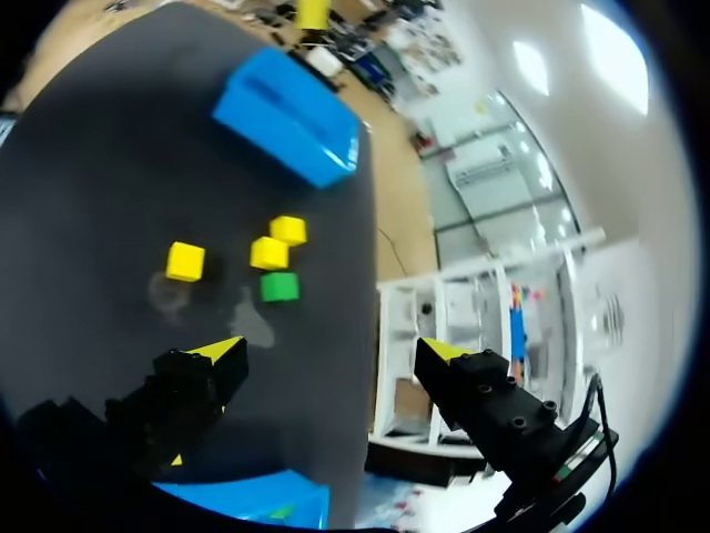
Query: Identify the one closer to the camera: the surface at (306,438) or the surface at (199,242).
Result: The surface at (199,242).
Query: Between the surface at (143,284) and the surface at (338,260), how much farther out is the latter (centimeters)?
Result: 20.6 centimeters.
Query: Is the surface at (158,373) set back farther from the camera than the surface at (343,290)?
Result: No.
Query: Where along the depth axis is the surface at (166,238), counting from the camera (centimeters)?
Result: 18.4 centimeters.
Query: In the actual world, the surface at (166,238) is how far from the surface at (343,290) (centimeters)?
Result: 25.6 centimeters.
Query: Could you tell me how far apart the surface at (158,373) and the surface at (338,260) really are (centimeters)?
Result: 31.8 centimeters.
